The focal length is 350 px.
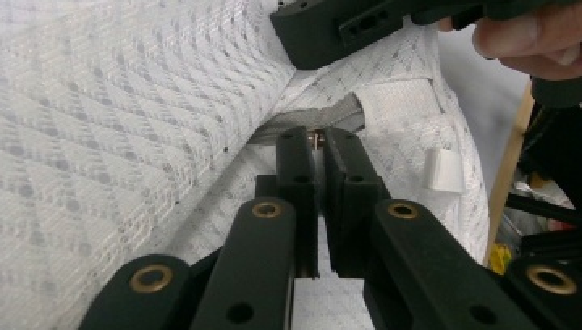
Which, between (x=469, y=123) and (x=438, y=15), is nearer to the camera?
(x=438, y=15)

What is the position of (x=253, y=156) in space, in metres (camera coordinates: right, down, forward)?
(-0.014, -0.003, 0.125)

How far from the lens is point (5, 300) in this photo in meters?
0.082

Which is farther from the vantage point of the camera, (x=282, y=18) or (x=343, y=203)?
(x=282, y=18)

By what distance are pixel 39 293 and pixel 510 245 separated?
1.624 meters

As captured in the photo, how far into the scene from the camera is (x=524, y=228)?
147.5 centimetres

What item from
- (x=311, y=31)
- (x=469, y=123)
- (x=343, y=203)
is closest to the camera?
(x=343, y=203)

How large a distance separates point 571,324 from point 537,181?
1883 mm

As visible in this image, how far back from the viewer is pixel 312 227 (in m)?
0.085

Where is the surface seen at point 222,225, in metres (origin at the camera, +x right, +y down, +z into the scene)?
(-0.021, 0.018, 0.105)

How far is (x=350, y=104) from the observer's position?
0.464 ft

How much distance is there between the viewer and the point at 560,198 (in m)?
1.468

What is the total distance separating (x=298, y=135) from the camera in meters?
0.113

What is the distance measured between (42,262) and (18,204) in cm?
1.6

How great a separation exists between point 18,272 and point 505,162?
0.269 m

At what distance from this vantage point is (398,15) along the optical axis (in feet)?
0.345

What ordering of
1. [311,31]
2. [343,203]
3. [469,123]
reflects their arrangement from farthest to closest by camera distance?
[469,123], [311,31], [343,203]

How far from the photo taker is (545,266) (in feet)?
0.199

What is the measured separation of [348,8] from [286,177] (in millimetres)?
57

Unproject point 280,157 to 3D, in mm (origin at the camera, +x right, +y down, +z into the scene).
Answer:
(-3, -2, 96)

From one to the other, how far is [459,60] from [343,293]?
8.10 inches

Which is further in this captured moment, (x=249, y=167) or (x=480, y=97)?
(x=480, y=97)

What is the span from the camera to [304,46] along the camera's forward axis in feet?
0.381
